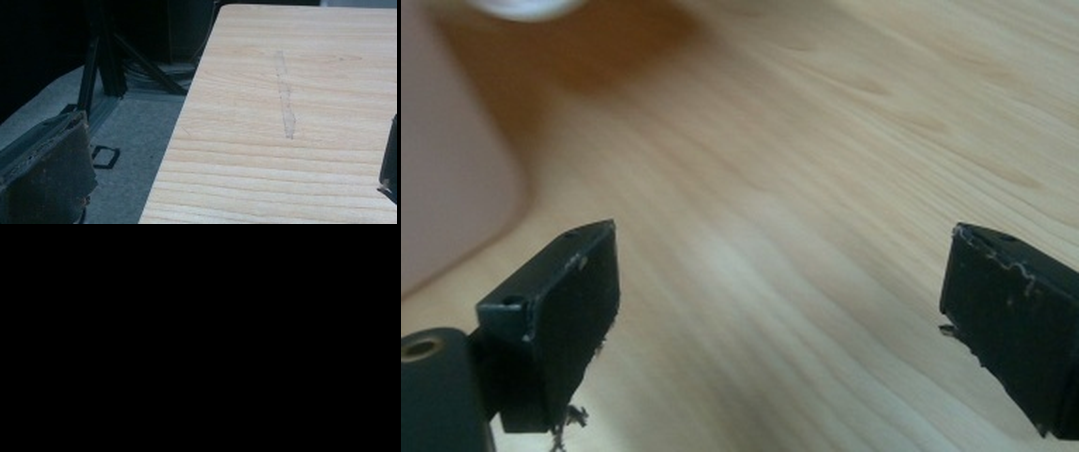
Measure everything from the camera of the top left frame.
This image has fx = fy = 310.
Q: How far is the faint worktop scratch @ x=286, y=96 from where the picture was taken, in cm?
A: around 24.6 cm
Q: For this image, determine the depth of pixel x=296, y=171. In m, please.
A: around 0.179 m
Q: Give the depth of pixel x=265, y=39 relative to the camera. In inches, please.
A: around 13.7 in
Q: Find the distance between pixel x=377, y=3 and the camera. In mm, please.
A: around 1221 mm
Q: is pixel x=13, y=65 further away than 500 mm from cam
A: yes
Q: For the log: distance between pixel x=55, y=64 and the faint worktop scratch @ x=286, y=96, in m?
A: around 1.280 m
